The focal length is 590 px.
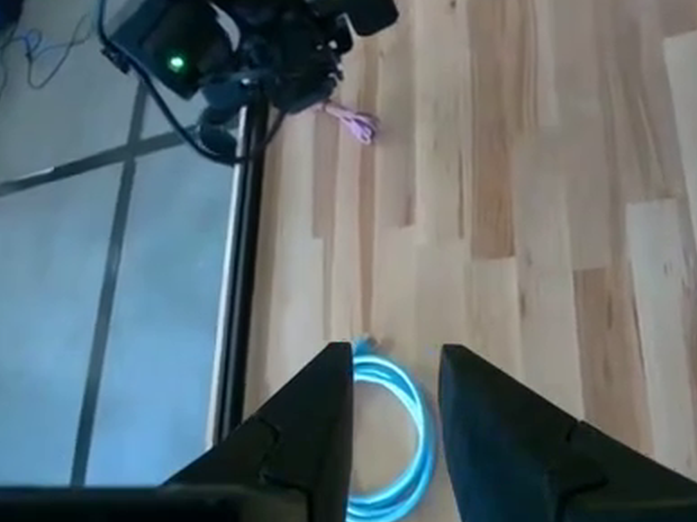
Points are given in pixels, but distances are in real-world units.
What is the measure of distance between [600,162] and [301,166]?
0.309 m

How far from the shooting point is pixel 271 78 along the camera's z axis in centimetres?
48.6

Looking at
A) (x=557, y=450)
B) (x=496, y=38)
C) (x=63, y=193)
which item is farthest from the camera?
(x=63, y=193)

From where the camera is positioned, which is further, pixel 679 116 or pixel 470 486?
pixel 679 116

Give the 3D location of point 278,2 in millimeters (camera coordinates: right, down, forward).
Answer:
(-54, -198, 453)

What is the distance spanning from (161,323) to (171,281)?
146mm

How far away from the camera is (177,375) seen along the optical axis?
5.984 feet

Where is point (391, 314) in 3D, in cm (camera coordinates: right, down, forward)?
(4.0, 4.9, 53.6)

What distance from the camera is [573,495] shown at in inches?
2.25

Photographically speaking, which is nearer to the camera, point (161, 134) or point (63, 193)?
point (161, 134)

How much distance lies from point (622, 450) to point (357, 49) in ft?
2.150

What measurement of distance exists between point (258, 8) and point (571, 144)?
0.282 metres

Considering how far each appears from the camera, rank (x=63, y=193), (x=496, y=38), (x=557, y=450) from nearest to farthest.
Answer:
1. (x=557, y=450)
2. (x=496, y=38)
3. (x=63, y=193)

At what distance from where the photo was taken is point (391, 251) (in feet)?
1.831

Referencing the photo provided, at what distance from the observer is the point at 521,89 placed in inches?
21.57

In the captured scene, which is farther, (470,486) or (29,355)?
(29,355)

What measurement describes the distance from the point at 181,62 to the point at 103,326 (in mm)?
1860

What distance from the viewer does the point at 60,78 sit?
281.7cm

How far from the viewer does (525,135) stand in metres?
0.530

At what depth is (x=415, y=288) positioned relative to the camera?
53.3 centimetres

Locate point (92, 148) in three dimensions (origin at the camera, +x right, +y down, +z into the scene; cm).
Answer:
(-108.7, -47.8, 248.5)

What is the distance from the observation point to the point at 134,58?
1.355 ft

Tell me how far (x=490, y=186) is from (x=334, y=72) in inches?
6.75
